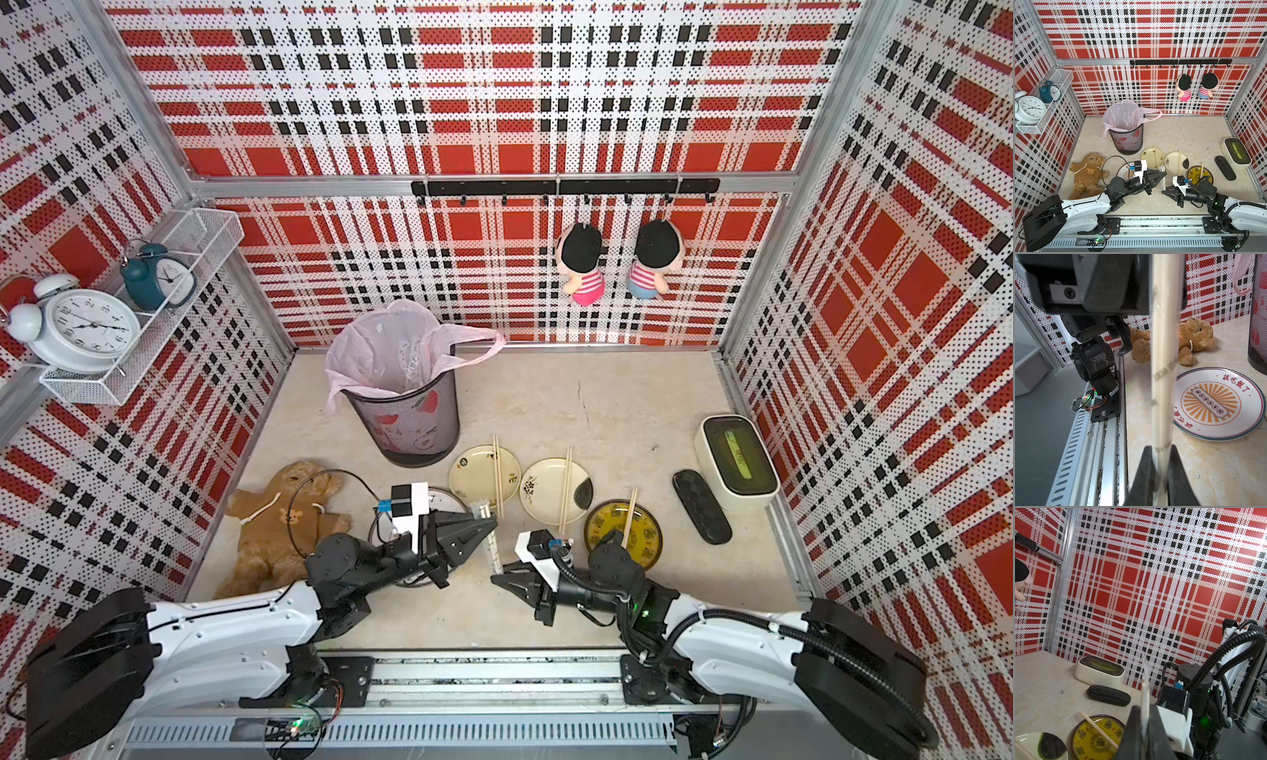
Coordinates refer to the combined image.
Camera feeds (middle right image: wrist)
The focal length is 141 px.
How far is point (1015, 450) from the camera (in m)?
0.326
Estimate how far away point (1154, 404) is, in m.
0.067
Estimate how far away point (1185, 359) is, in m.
0.438
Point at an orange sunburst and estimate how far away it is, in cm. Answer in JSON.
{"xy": [1217, 404], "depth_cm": 30.5}
